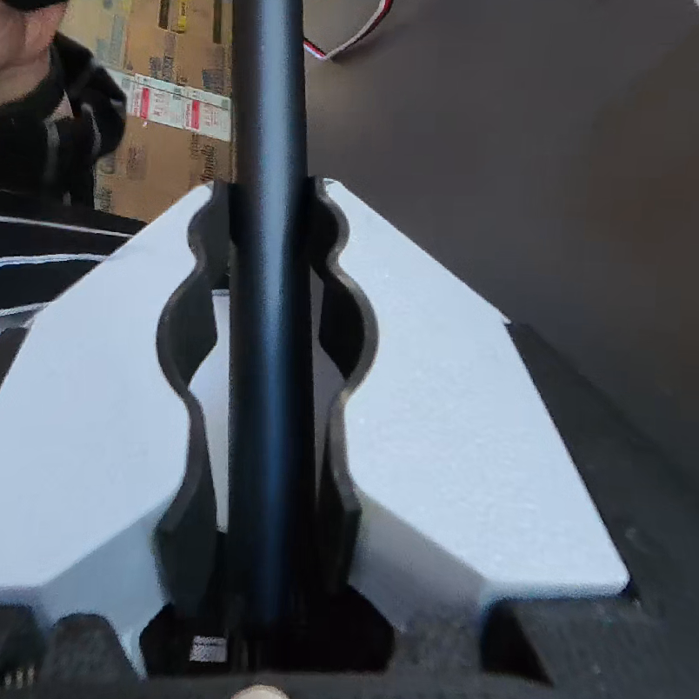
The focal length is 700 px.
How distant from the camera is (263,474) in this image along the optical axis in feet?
0.42

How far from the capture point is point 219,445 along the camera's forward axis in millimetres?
243

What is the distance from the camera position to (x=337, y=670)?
0.13m

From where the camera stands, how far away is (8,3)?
0.711 ft

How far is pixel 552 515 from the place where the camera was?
0.08 metres

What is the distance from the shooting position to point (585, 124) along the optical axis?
0.412ft

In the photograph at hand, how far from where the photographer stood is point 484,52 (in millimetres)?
152

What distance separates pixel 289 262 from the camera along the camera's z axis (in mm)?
134
